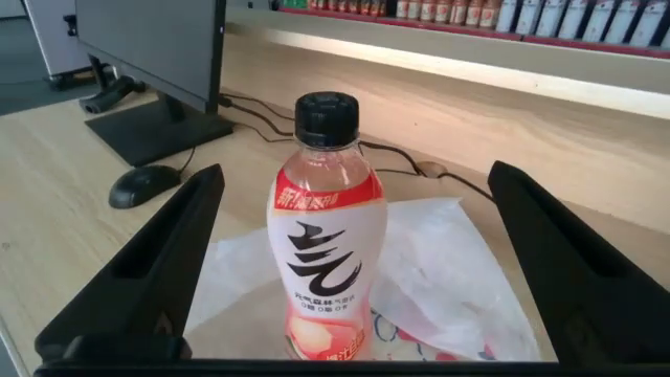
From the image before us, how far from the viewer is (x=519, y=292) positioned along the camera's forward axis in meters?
0.326

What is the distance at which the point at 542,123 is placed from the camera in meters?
0.413

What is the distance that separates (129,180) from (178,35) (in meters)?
0.192

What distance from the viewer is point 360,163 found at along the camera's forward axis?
0.148 m

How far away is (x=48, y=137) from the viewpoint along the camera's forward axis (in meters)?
0.565

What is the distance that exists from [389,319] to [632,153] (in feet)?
1.084

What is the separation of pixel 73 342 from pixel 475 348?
26.6 centimetres

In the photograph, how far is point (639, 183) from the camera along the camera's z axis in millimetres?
381

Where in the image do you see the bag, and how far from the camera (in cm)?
(440, 261), 29.0 cm

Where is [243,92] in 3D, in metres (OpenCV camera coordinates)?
(-0.192, -0.210, 0.736)

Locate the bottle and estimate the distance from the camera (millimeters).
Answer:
(326, 246), 146 millimeters

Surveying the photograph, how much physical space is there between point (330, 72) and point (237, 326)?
431mm

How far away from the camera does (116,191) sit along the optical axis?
0.416m

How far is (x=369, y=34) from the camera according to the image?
492 mm

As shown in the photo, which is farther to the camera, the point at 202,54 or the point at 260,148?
the point at 260,148

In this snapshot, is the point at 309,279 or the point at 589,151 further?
the point at 589,151

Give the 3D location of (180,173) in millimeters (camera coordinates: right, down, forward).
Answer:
(-214, -23, 481)

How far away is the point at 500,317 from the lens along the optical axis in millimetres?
249

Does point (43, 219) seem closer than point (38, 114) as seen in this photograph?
Yes
